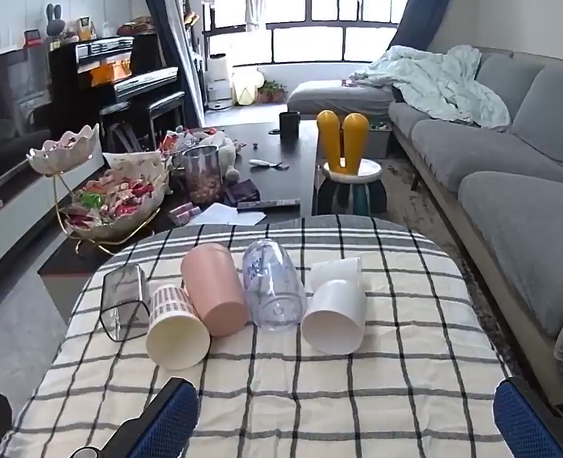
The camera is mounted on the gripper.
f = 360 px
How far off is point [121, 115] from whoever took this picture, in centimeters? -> 248
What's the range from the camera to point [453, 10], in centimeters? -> 263
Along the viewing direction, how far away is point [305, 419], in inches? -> 12
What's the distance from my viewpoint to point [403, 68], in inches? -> 92
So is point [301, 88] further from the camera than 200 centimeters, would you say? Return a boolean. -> True
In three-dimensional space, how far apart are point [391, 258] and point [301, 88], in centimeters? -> 248
